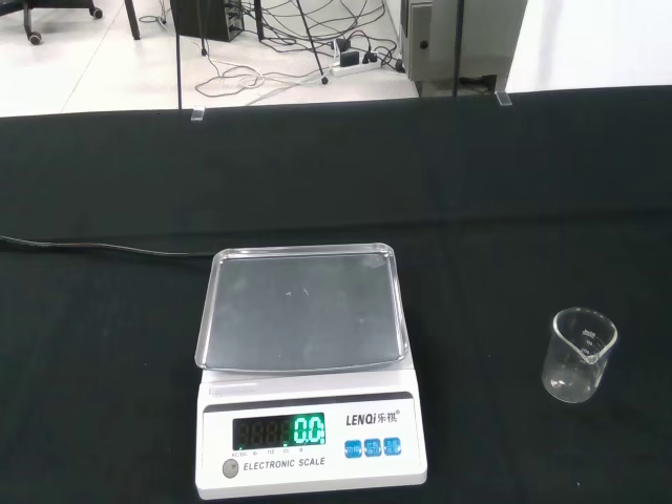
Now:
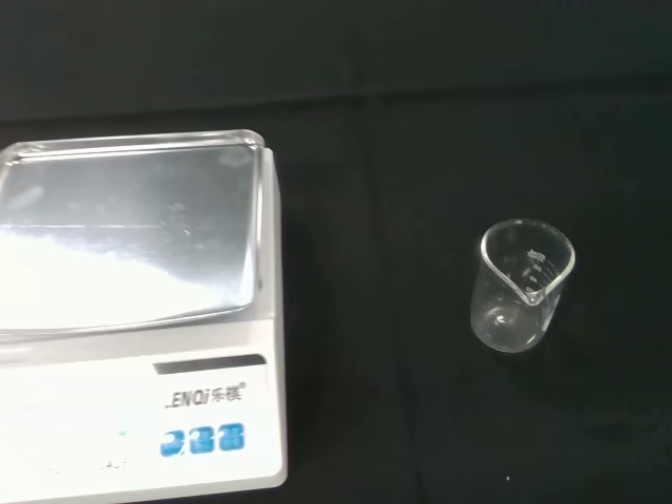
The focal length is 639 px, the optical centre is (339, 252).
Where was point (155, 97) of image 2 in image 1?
[291, 217]
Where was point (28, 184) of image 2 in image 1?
[237, 276]
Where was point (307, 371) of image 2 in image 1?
[429, 411]
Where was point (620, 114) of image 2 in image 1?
[636, 239]
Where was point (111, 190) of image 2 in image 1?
[294, 282]
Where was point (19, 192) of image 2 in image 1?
[231, 281]
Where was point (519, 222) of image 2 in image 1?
[578, 309]
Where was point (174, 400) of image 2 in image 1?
[353, 420]
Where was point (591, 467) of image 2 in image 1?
[634, 479]
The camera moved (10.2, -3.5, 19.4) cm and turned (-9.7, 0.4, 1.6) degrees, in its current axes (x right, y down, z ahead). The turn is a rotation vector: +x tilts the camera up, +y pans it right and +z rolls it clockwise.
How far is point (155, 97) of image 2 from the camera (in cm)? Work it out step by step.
Match in image 1: (291, 217)
Lens distortion: small
Corrected for the turn = (291, 217) rotated by (9.7, -0.4, -1.6) degrees = (283, 108)
Disparity in x = 283 − 155 = 128 px
Pixels from centre = 283 − 339 = -56 px
Depth = (focal length × move right − pixels from centre × move ahead) ÷ disparity = (639 × 10.2 − (-56) × 19.4) ÷ 128 = (6517.8 − (-1086.4)) ÷ 128 = 7604.2 ÷ 128 = 59.4 cm
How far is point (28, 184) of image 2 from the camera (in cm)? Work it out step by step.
Match in image 1: (237, 276)
Lens distortion: small
Corrected for the turn = (237, 276) rotated by (9.7, -0.4, -1.6) degrees = (231, 170)
Disparity in x = 231 − 28 = 203 px
Pixels from centre = 231 − 339 = -108 px
Depth = (focal length × move right − pixels from centre × move ahead) ÷ disparity = (639 × 10.2 − (-108) × 19.4) ÷ 203 = (6517.8 − (-2095.2)) ÷ 203 = 8613 ÷ 203 = 42.4 cm
